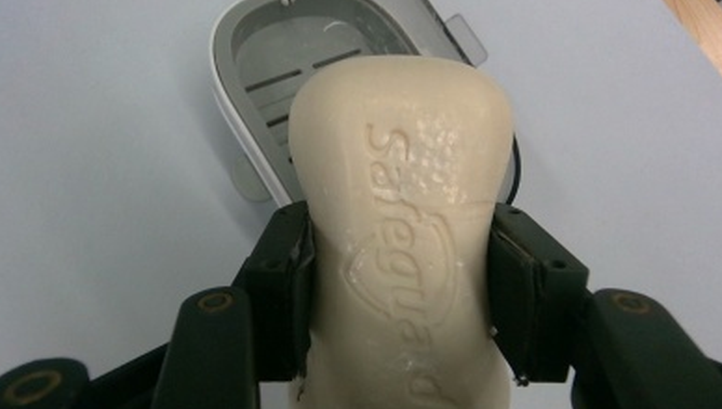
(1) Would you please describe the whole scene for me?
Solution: A dark two-jawed gripper is holding a cream-coloured bar of soap with raised or engraved lettering on it. Behind the soap is a grey and white dish with slots in its base, resting on a plain pale surface. A bit of wood-coloured surface shows in the top right corner.
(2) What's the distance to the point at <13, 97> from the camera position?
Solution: 18.6cm
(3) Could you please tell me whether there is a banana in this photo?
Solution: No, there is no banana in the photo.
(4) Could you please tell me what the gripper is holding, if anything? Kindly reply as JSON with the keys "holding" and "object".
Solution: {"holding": true, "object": "bar of soap"}
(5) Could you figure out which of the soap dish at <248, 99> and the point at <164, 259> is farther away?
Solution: the point at <164, 259>
